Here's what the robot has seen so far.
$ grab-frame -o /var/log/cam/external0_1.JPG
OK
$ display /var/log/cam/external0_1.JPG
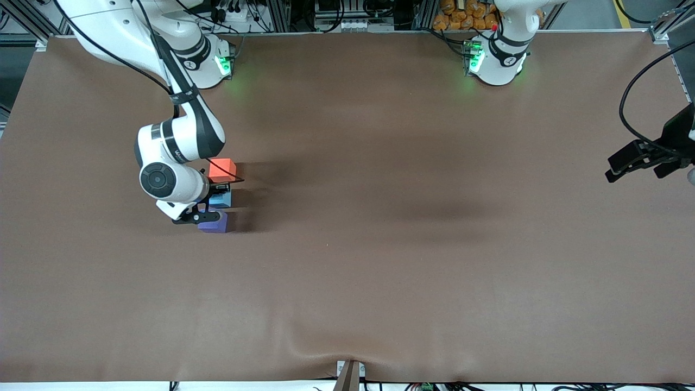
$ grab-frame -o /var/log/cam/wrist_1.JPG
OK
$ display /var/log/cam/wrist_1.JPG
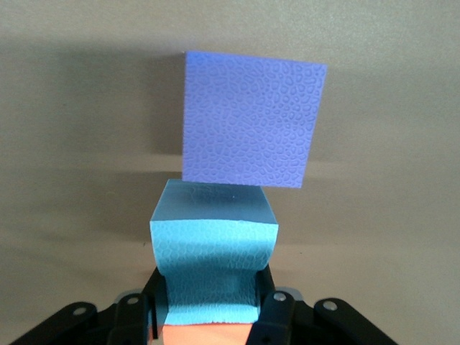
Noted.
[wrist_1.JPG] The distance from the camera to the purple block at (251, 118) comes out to 12.3 cm.
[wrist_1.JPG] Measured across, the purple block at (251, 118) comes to 5.8 cm.
